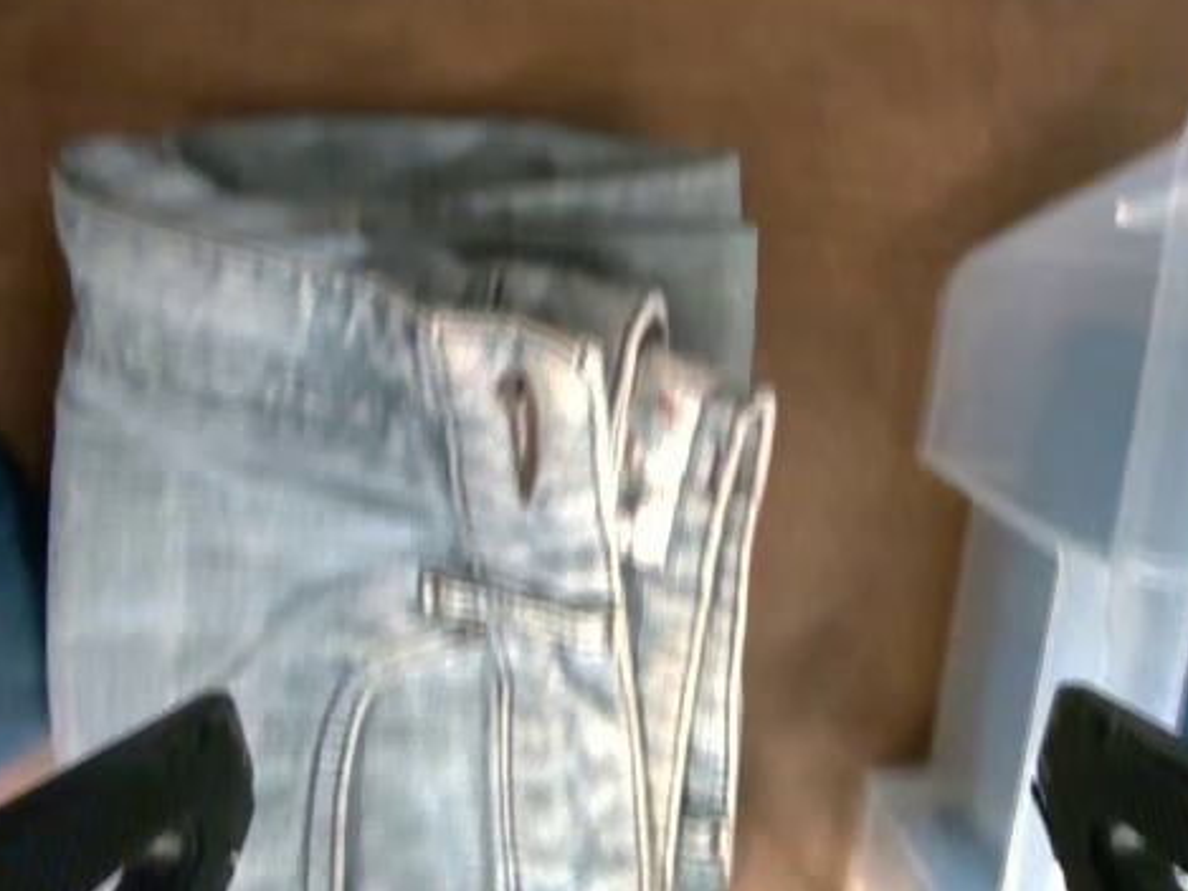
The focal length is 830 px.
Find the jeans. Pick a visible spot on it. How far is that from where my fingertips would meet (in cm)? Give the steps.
Where the fingertips would meet: at (643, 733), depth ≈ 9.5 cm
Jeans: at (414, 418), depth ≈ 20.3 cm
Ahead = object depth - fingertip depth = 20.3 - 9.5 = 10.8 cm
Right of the fingertips ≈ -5.7 cm
Down from the fingertips ≈ -3.9 cm
Distance = √(ahead² + right² + down²) = √(10.8² + (-5.7)² + (-3.9)²) = 12.8 cm
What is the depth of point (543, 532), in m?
0.20
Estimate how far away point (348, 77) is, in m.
0.24
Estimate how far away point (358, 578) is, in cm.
21.3
